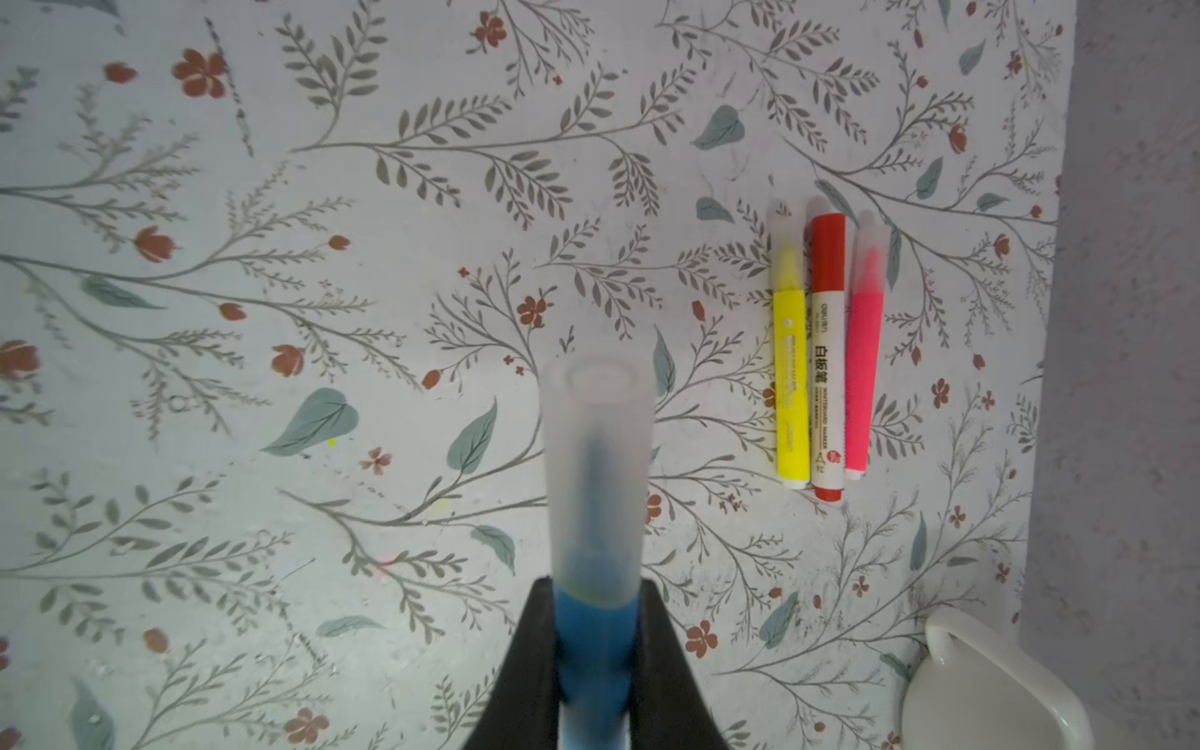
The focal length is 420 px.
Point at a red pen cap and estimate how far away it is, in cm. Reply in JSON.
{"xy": [827, 225], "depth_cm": 22.1}
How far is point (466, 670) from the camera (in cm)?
18.6
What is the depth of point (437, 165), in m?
0.18
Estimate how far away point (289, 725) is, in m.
0.17
